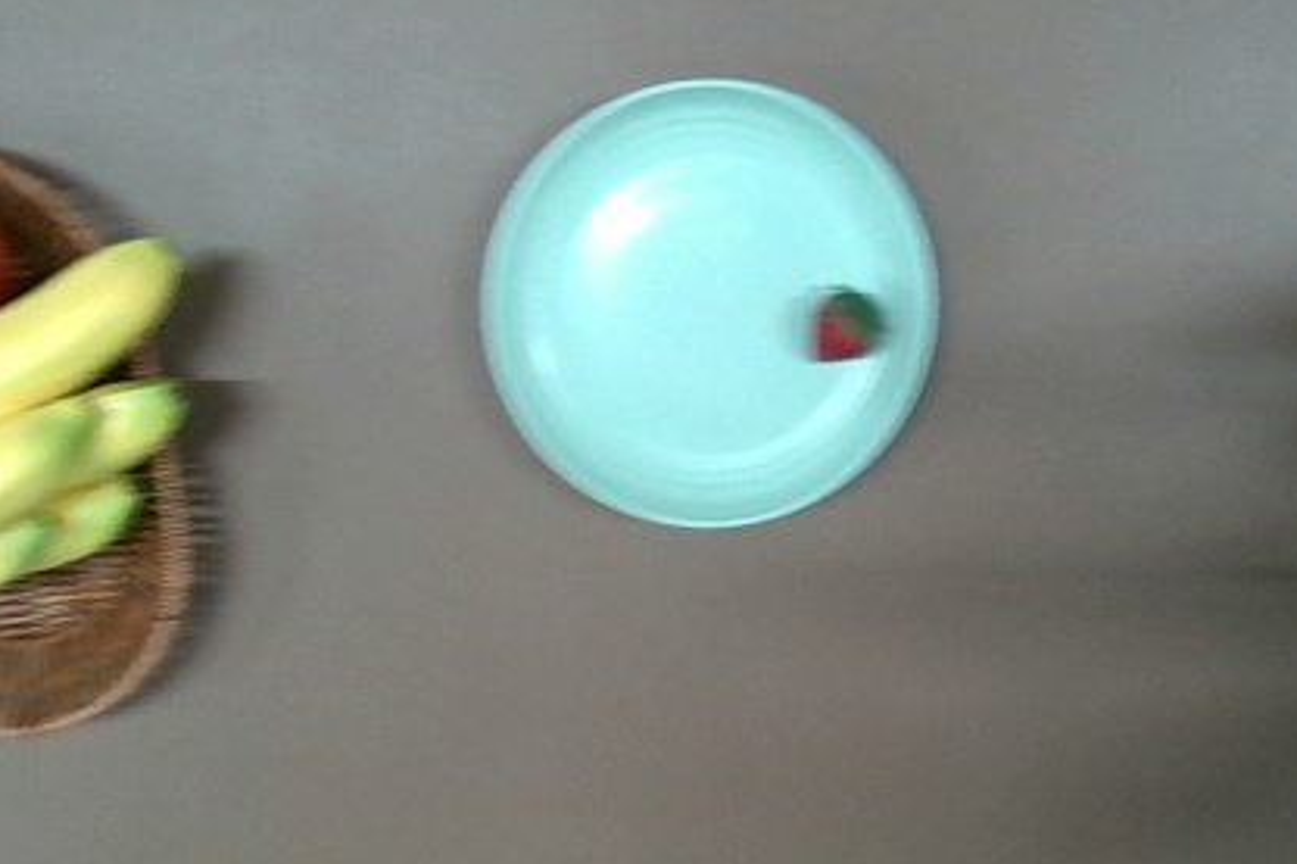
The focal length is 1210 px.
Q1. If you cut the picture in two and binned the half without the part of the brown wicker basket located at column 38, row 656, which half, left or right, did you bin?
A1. right

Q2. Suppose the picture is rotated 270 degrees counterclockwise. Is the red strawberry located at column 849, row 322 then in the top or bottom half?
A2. bottom

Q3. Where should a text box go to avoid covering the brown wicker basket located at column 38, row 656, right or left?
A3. right

